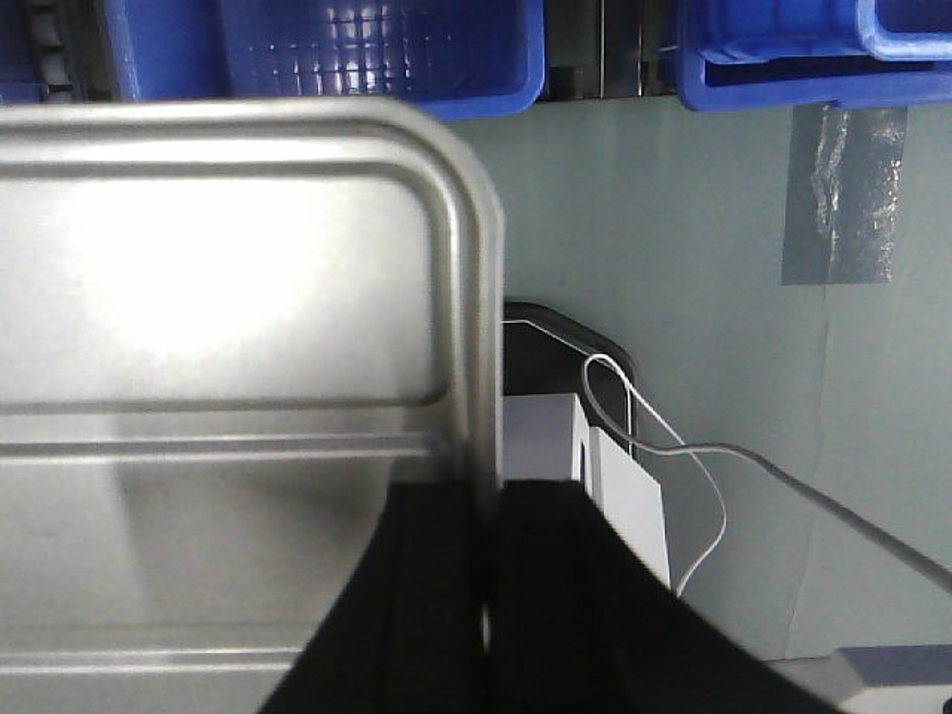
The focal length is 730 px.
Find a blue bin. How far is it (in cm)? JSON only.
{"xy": [464, 58], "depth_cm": 73.5}
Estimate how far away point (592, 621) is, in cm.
8.4
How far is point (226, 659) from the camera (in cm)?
16.1
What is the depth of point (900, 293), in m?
1.019
